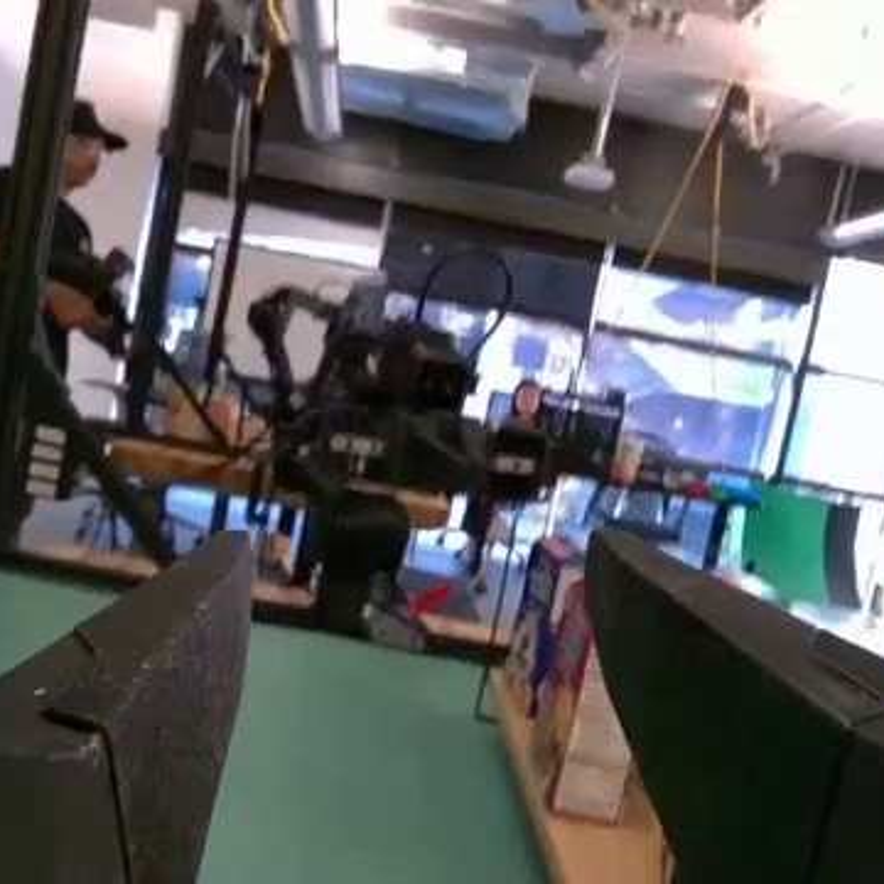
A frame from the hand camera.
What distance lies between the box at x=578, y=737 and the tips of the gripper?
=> 39.2 cm
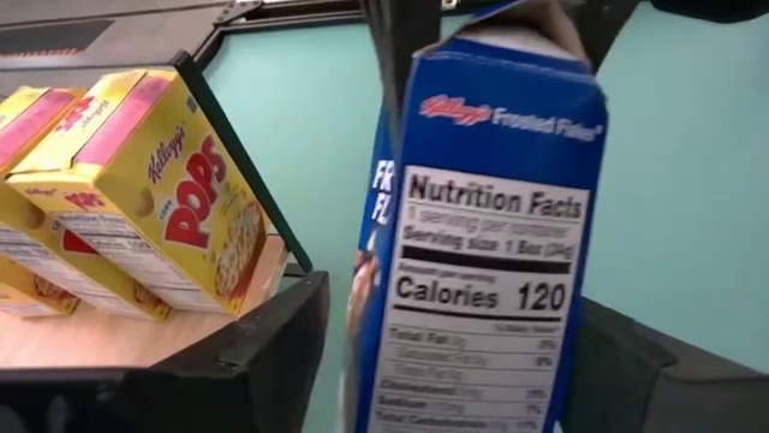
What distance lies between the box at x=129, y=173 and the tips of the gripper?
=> 12.8 cm
